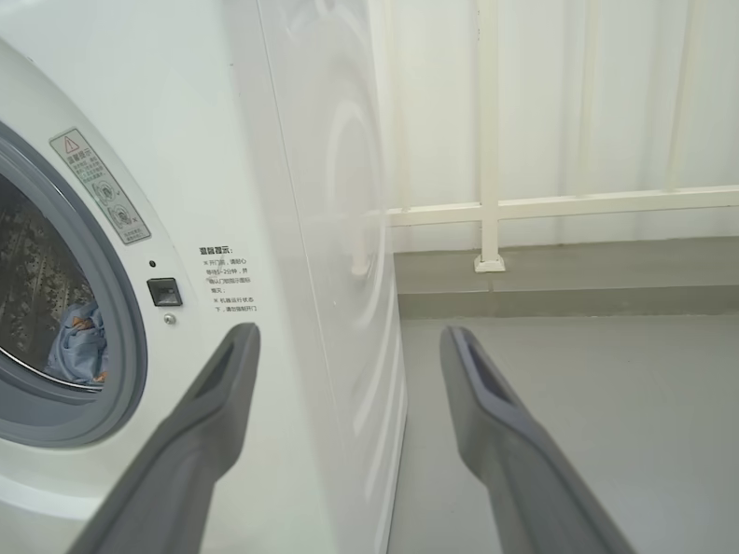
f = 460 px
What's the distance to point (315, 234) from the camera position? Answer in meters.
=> 0.34 m.
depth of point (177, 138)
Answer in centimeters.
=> 24 cm.
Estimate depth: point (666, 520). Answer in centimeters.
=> 60 cm.
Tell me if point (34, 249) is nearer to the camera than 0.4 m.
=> No.
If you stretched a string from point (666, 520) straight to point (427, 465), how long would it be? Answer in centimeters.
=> 31 cm.
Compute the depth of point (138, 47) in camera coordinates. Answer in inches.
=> 9 in.
